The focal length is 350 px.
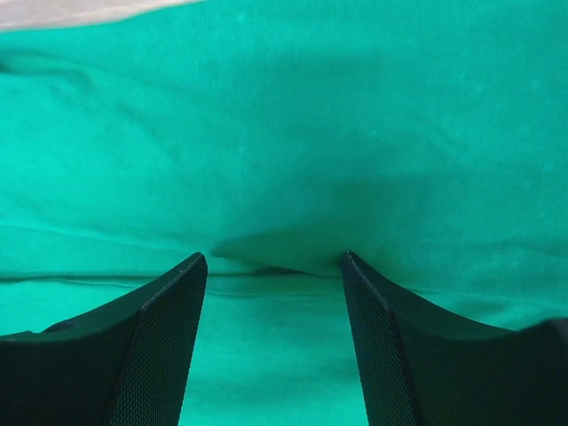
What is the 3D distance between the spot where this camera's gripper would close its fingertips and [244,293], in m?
0.034

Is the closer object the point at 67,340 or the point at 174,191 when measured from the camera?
the point at 67,340

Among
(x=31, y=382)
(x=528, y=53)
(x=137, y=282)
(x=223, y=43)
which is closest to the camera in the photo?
(x=31, y=382)

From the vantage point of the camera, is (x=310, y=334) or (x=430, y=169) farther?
(x=310, y=334)

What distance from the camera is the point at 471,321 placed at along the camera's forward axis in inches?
3.04

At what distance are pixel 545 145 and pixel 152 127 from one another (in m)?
0.160

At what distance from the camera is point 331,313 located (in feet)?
0.539

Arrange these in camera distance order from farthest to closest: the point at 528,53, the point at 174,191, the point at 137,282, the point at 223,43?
the point at 137,282 > the point at 174,191 > the point at 223,43 > the point at 528,53

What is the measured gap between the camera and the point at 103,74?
156mm

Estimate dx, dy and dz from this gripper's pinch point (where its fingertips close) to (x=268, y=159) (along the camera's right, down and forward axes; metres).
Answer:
(-0.002, -0.044, 0.003)

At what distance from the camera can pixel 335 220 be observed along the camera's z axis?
15.2 cm

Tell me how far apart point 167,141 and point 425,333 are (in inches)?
5.42

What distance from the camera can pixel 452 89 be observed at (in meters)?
0.126

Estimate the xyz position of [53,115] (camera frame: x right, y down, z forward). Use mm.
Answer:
(-114, -48, 168)

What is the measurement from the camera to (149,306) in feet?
0.297

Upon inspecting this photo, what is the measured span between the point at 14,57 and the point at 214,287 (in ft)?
0.465

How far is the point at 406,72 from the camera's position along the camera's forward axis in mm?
129

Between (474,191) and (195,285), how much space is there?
114mm

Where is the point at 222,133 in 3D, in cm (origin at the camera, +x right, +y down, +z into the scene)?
(-2.8, -3.6, 15.4)

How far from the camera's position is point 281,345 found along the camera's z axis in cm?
17.6

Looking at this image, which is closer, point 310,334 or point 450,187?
point 450,187

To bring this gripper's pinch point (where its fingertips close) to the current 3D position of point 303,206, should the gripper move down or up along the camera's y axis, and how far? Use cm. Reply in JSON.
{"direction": "up", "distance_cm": 2.3}

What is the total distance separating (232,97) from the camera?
5.83 inches

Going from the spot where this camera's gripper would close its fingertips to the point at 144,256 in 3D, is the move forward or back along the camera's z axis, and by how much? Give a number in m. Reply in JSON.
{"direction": "forward", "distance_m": 0.034}

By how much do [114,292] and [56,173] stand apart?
71mm

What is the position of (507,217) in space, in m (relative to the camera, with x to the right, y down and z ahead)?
(0.084, 0.001, 0.132)

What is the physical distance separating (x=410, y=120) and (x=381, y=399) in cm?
9.8
